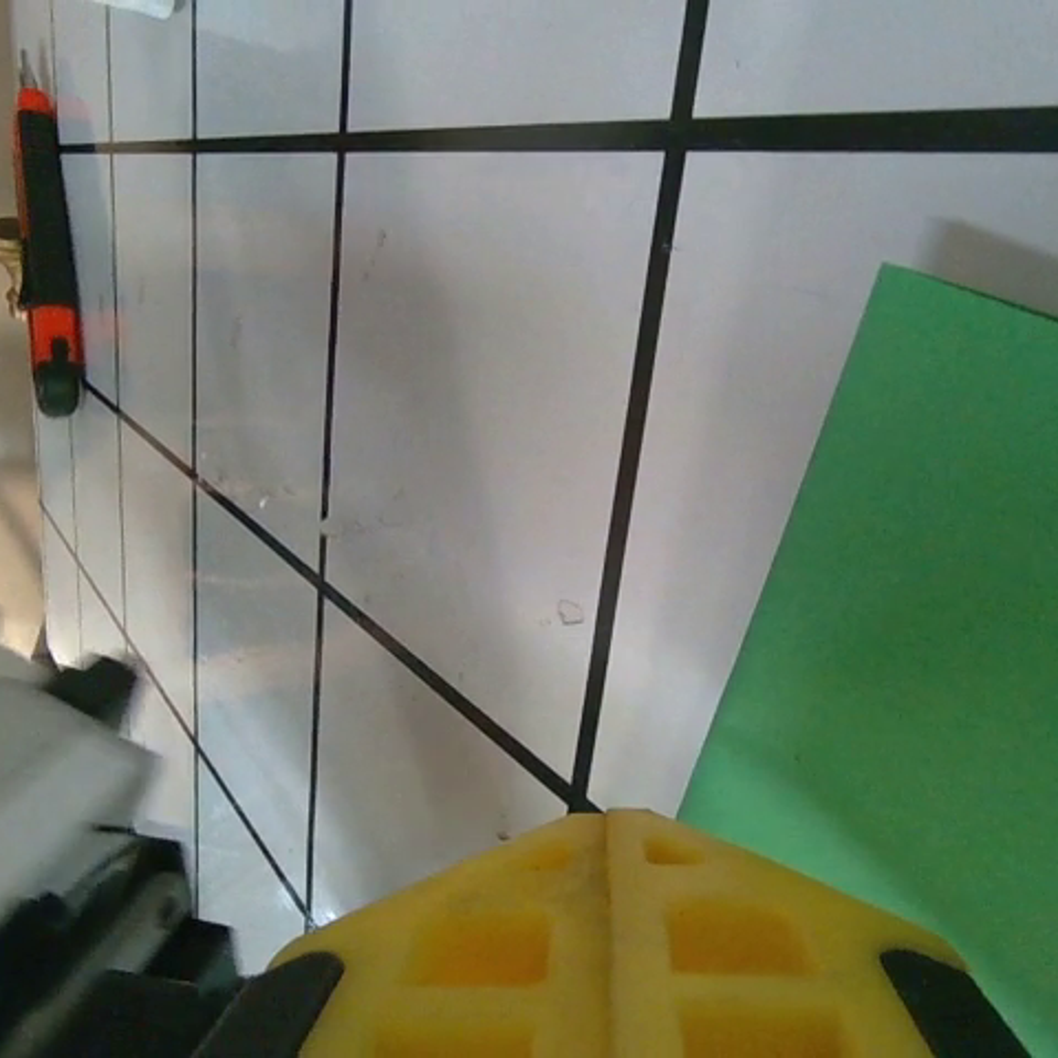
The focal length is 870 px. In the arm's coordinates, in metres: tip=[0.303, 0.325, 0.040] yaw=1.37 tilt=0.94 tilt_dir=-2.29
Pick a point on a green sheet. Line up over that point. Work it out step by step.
Green sheet: at (1006, 715)
Spot straight below the gripper: (765, 800)
Error right in the picture ≈ 0.030 m
Error up in the picture ≈ 0.016 m
Picture right, in the arm's axes = (cos(yaw), sin(yaw)) = (cos(1.37), sin(1.37)) = (0.199, 0.980)
Picture up, in the arm's axes = (-sin(yaw), cos(yaw)) = (-0.980, 0.199)
Move = error right · picture right + error up · picture up = 0.030 · (0.199, 0.980) + 0.016 · (-0.980, 0.199) = (-0.010, 0.033) m
Goal = tip + move = (0.303, 0.325) + (-0.010, 0.033) = (0.293, 0.358) m
Distance to move = √((-0.010)² + 0.033²) = 0.034 m
Lined up before the move (within 0.02 m)? 0.034 ≥ 0.02, so no
